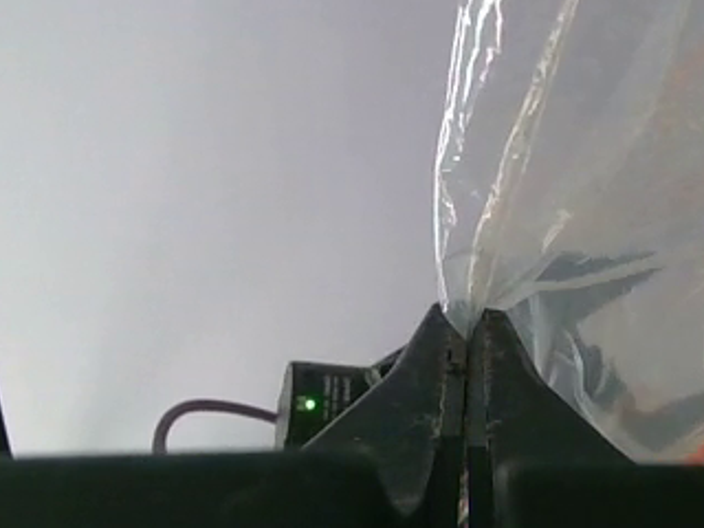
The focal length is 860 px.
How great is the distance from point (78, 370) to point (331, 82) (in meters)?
0.41

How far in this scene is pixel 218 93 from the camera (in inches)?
33.72

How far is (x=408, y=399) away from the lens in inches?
3.72

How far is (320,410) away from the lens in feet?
1.42

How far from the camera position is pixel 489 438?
0.08 meters

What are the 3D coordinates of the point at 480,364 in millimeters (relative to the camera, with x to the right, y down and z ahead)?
(16, 12, 106)

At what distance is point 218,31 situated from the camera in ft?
2.75

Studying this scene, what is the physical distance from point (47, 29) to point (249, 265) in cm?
29.6

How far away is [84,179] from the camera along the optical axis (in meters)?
0.90

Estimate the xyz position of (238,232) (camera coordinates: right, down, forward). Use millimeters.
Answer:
(-111, -33, 898)

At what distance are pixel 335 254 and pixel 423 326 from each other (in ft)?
2.53

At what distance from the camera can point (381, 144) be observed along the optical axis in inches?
33.64

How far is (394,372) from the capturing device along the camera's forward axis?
10.1 cm

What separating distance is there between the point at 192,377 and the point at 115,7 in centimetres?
38.3

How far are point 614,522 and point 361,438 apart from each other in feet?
0.17

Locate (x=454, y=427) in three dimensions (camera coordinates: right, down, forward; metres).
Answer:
(0.010, 0.016, 0.087)

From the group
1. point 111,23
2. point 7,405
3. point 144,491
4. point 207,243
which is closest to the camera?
point 144,491

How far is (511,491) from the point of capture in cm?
4.2

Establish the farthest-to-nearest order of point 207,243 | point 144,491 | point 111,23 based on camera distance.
point 207,243 → point 111,23 → point 144,491

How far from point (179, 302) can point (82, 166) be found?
166 millimetres

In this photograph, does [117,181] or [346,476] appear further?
[117,181]

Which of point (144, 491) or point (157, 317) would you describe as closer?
point (144, 491)

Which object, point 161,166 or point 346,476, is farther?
point 161,166
